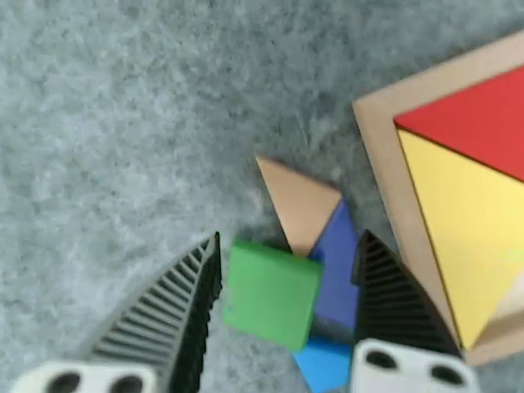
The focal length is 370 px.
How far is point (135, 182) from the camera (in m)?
0.144
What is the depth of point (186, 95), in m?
0.130
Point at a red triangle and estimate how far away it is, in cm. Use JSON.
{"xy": [477, 122], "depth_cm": 12.5}
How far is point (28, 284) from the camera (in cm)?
16.6
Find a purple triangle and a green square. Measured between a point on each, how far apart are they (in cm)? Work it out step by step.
Purple triangle: pixel (336, 247), depth ≈ 13.9 cm
Green square: pixel (273, 284), depth ≈ 13.8 cm
Difference in the image plane ≈ 2.7 cm
Depth difference = 13.9 − 13.8 = 0.1 cm
Total distance = √(difference in the image plane² + depth difference²) = √(2.7² + 0.1²) = 2.7 cm
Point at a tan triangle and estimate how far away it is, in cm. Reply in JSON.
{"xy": [304, 202], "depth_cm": 13.6}
